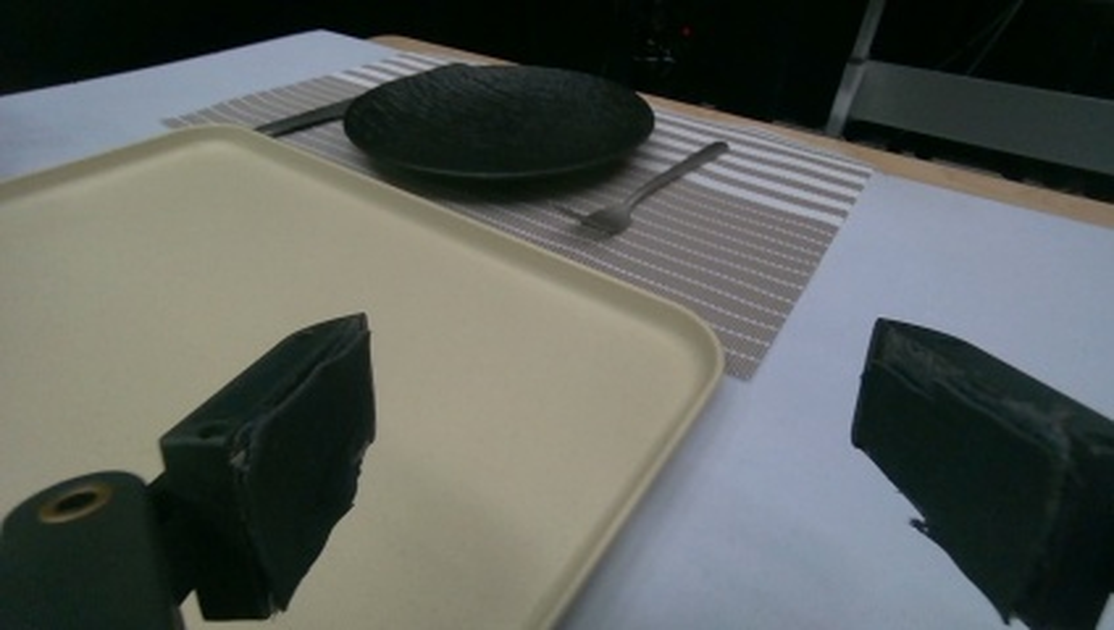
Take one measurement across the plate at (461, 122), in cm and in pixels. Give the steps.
True size: about 20.2 cm
Opposite edges: (345, 122), (652, 122)
Apparent size = 652 - 345 = 307 px
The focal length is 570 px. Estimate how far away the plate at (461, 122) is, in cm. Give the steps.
Distance = focal length * true size / apparent size = 570 * 20.2 / 307 = 37.5 cm
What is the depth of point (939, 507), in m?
0.08
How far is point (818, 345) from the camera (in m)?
0.24
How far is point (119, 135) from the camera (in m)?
0.40
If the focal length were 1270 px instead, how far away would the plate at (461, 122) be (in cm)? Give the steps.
Distance = focal length * true size / apparent size = 1270 * 20.2 / 307 = 83.6 cm
